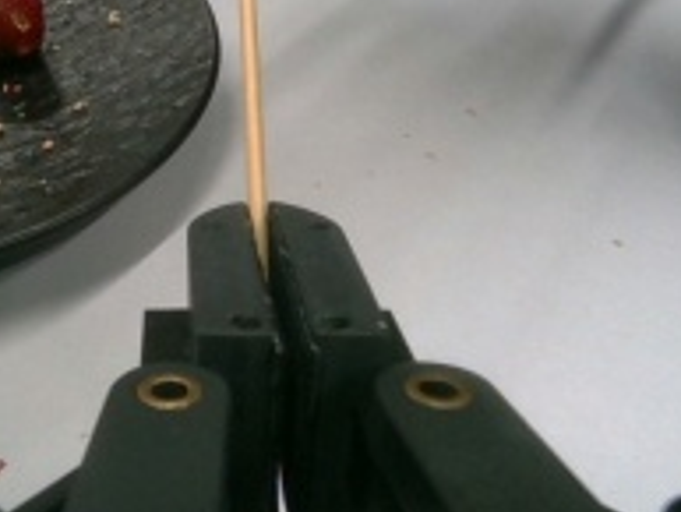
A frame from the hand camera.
[request] Measure the straight-line distance from the point at [22, 68] to the point at [44, 284]. [centimeters]
[reply] Somewhere around 8.1 cm.
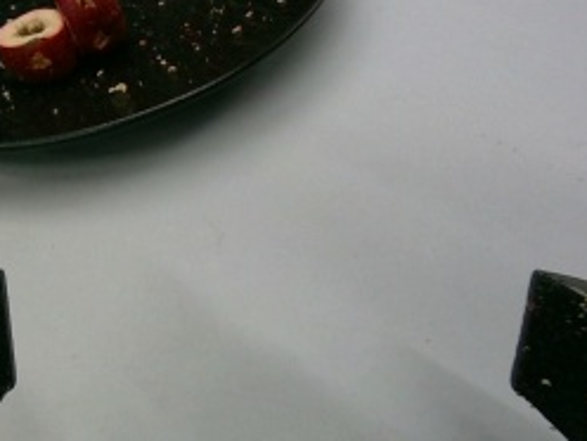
[request] Measure the straight-line distance from the point at [455, 43] to the point at [292, 46]. [centimeters]
[reply] Somewhere around 6.0 cm.
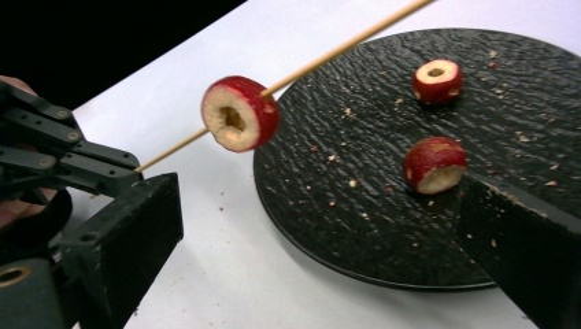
[request] Measure the straight-line distance from the black plate at [382, 226] to the point at [152, 66]. [centimeters]
[reply] Somewhere around 43.9 cm.
